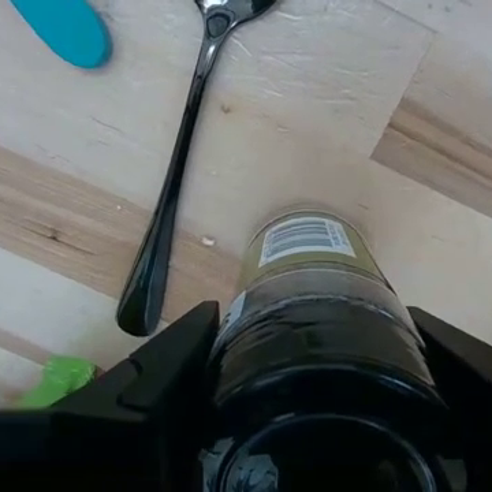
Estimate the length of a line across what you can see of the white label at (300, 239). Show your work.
True size ≈ 2.3 cm
Opposite edges: (264, 244), (346, 234)
Size in pixels = √((346 - 264)² + (244 - 234)²) = 83 px
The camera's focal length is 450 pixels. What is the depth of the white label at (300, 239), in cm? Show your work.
Distance = focal length · true size / size in pixels = 450 · 2.3 / 83 = 12.5 cm
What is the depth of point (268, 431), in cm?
6.1
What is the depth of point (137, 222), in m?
0.164
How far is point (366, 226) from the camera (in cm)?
15.8
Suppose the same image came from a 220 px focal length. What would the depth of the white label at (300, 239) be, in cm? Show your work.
Distance = focal length · true size / size in pixels = 220 · 2.3 / 83 = 6.1 cm
